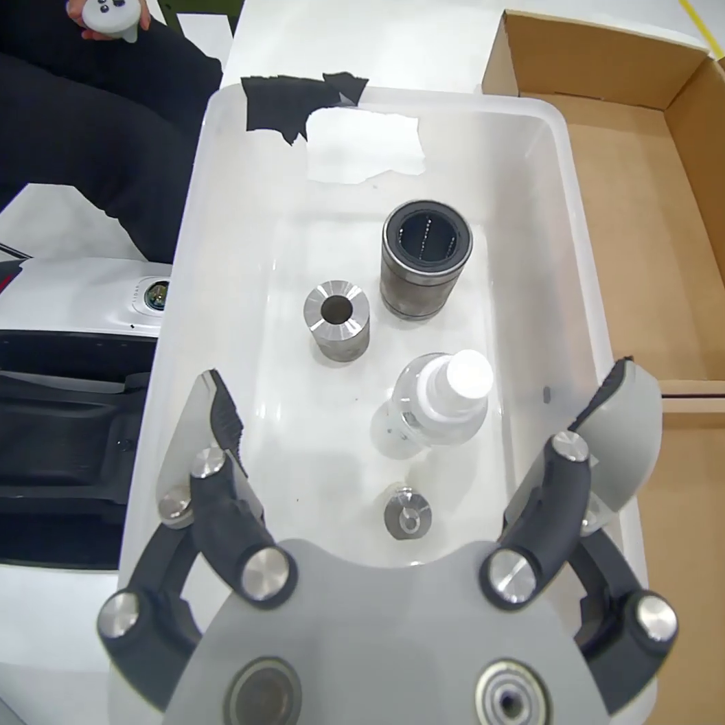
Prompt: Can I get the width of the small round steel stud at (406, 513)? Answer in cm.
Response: around 2.4cm

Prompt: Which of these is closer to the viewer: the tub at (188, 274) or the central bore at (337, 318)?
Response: the tub

